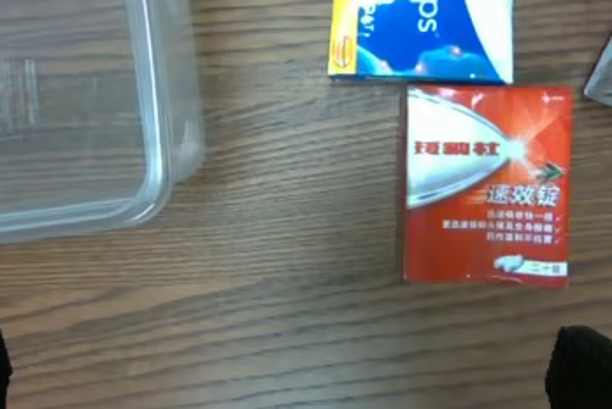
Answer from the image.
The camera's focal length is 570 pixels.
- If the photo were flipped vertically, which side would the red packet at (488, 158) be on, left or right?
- Right
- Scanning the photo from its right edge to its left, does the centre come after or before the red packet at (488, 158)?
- After
